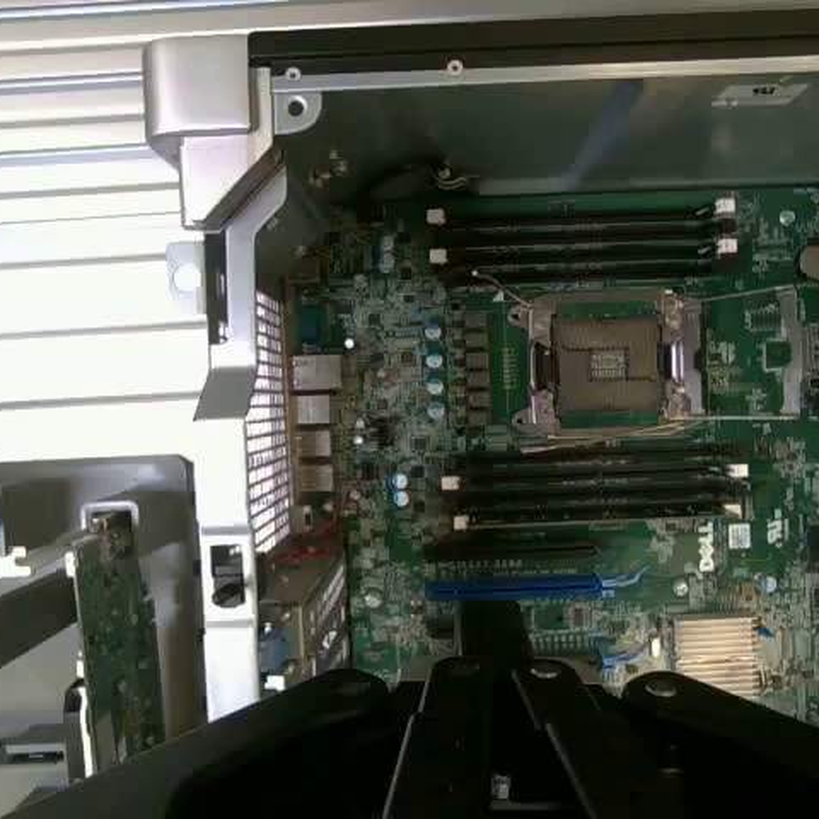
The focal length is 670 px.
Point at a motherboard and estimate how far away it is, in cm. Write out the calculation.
Location: (587, 408)
Endpoints: (577, 195), (589, 668)
Apparent size = sqrt((589 - 577)**2 + (668 - 195)**2) = 473 px
Physical size ~ 24.9 cm
Distance = focal length * physical size / apparent size = 670 * 24.9 / 473 = 35.3 cm
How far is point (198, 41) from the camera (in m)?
0.206
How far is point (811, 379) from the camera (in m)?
0.343
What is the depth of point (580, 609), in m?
0.357
